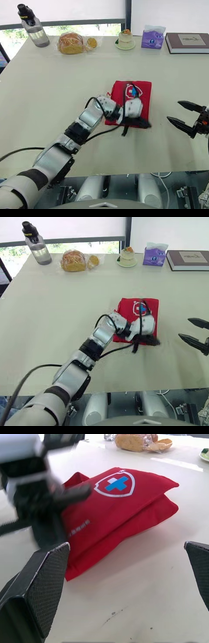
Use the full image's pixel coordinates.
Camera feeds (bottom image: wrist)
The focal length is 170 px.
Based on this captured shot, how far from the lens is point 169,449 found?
575mm

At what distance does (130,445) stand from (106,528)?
1.586 ft

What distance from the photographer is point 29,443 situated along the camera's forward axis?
15.0 centimetres

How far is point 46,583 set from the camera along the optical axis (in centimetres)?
7.0

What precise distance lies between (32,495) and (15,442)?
5.8cm

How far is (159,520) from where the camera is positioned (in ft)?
0.787

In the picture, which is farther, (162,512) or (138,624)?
(162,512)

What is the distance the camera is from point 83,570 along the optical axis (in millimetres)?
204

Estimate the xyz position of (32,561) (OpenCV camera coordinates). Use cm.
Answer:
(-3.0, 1.0, 7.2)

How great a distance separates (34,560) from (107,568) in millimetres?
145

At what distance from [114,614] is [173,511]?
0.536 feet

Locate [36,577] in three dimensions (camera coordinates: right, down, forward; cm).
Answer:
(-2.5, 1.4, 6.4)

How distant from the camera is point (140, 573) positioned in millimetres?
198

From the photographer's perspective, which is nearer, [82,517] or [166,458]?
[82,517]

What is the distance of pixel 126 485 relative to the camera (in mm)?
237

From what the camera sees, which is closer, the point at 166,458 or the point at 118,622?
the point at 118,622

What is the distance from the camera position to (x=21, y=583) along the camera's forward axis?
0.201 ft

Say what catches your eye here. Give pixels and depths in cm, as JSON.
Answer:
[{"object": "pouch", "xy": [117, 508], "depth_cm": 21.7}]
